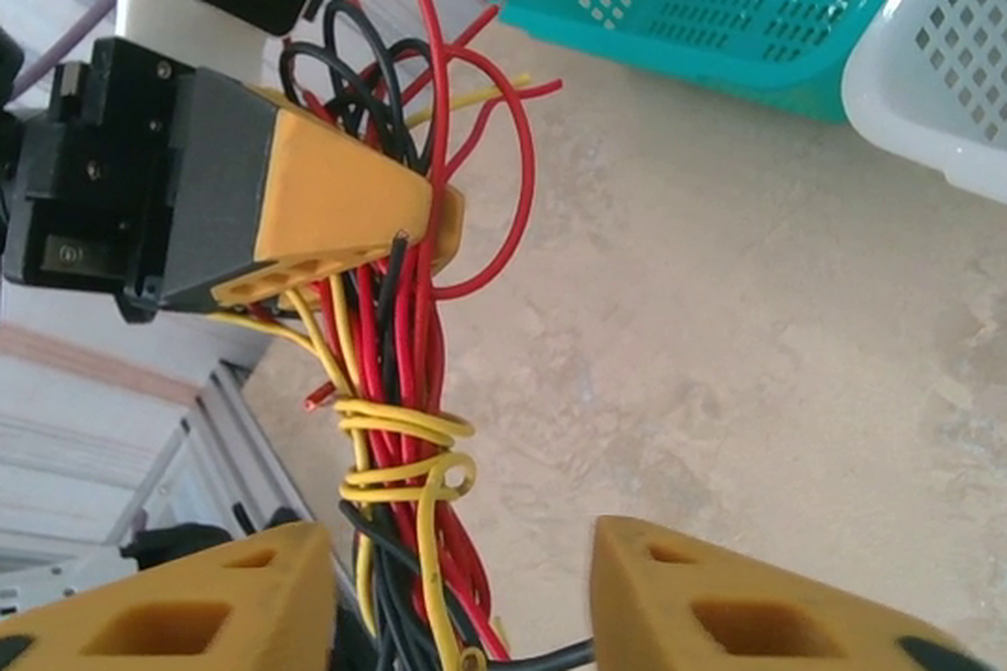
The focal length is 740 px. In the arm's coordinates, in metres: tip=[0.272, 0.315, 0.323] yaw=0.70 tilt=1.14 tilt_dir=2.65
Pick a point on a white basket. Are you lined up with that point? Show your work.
White basket: at (955, 72)
Spot straight below the gripper: (941, 669)
Offset right in the picture ≈ 0.084 m
Offset up in the picture ≈ 0.225 m
Picture right, in the arm's axes = (cos(yaw), sin(yaw)) = (cos(0.70), sin(0.70)) = (0.765, 0.644)
Picture up, in the arm's axes = (-sin(yaw), cos(yaw)) = (-0.644, 0.765)
Move = offset right × picture right + offset up × picture up = 0.084 × (0.765, 0.644) + 0.225 × (-0.644, 0.765) = (-0.081, 0.226) m
New position = tip + move = (0.272, 0.315) + (-0.081, 0.226) = (0.191, 0.541) m
Distance to move = √((-0.081)² + 0.226²) = 0.240 m
Lined up (within 0.02 m)? 0.240 ≥ 0.02, so no
